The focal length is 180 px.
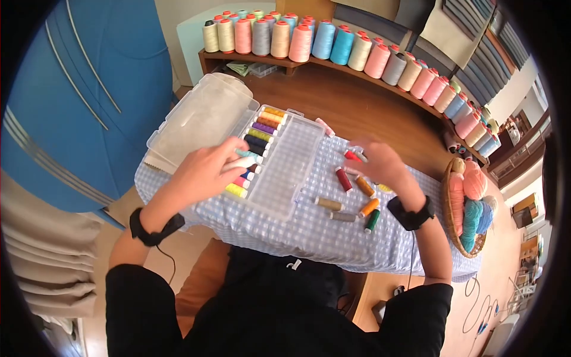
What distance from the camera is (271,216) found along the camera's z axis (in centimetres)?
35.0

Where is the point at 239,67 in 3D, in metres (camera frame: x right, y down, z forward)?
(-0.127, -0.368, 0.518)

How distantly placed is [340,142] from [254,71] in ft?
1.214

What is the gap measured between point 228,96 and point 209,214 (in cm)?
27.3

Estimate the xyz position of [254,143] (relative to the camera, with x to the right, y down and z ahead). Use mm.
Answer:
(-47, -69, 358)

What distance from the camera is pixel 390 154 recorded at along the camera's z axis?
247mm

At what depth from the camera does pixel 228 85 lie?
40.3 cm

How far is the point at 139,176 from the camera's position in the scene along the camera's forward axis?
36.8 cm

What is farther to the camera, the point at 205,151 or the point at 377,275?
the point at 377,275

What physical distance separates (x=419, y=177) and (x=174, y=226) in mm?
599

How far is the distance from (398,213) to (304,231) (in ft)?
0.600

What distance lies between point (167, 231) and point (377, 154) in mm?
360

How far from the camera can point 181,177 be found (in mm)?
212

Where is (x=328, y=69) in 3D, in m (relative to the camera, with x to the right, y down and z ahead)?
(0.197, -0.424, 0.603)

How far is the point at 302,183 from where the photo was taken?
13.25 inches

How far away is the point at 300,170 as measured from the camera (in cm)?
39.5

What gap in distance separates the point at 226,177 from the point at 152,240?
0.169 metres

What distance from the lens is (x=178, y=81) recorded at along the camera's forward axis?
1615 mm

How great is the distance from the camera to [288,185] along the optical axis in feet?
1.227
